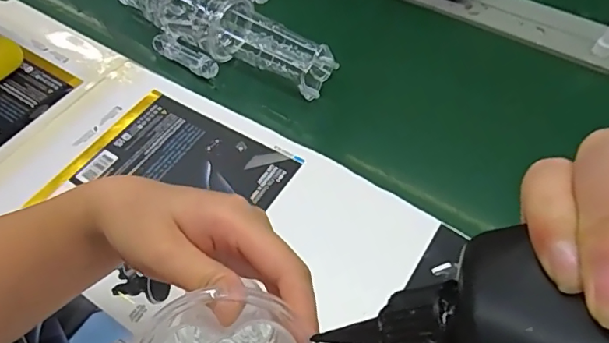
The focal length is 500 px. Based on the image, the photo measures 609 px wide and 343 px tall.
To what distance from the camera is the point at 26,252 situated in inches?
11.26

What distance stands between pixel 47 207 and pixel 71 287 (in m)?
0.05

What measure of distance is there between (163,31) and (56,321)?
37.3cm

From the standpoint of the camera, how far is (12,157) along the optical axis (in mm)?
483

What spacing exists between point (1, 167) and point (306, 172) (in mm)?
309

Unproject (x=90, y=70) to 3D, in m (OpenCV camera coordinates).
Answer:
(-0.254, -0.119, 0.570)

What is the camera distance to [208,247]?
0.23 metres

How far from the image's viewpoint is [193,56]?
0.57 meters

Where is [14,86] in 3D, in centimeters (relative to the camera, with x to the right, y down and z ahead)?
(-33.7, -9.9, 54.8)

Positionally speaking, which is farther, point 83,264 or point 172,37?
point 172,37

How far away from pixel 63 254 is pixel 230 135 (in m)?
0.26

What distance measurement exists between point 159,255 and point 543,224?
0.15 meters

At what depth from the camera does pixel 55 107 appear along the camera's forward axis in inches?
20.83

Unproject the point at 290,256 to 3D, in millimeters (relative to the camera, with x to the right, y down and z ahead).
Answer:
(-7, 37, 214)

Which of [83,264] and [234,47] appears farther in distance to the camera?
[234,47]

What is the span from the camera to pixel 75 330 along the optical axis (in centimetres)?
38.7

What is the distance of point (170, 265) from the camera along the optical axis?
0.728ft

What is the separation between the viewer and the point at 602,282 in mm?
119

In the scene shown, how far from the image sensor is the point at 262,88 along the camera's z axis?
1.889 feet

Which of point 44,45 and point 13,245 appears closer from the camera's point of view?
point 13,245

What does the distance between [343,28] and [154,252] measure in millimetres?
540
